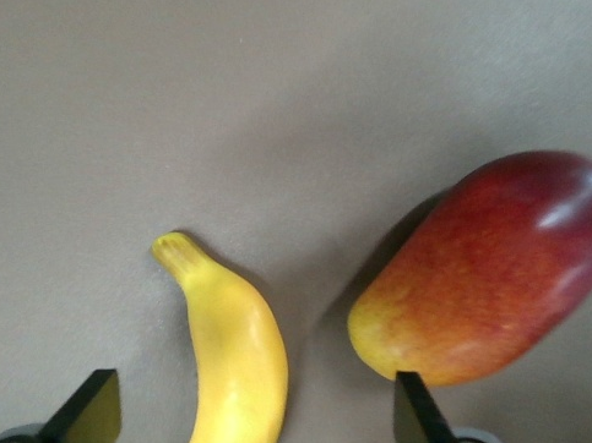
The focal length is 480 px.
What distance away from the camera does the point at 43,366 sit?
226 millimetres

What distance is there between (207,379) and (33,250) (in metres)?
0.107

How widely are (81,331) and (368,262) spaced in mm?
141

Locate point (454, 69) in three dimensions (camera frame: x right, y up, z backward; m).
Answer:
(0.075, 0.072, -0.225)

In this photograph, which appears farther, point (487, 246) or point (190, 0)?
point (190, 0)

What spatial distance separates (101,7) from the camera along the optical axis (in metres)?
0.226

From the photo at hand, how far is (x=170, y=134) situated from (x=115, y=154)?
28 millimetres

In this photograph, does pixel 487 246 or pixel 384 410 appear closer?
pixel 487 246

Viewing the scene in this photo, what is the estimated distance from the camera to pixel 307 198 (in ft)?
0.740

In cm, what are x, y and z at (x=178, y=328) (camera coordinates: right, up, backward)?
(-5.6, -5.1, -22.6)

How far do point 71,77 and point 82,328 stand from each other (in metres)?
0.121

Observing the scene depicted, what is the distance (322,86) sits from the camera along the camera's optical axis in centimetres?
22.5

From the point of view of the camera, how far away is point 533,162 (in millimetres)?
183

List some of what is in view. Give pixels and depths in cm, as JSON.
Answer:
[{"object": "banana", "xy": [232, 373], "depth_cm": 19.6}]

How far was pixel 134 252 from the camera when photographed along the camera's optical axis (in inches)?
8.90

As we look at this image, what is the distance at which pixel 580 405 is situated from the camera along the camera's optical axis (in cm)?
22.5

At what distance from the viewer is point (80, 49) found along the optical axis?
226mm
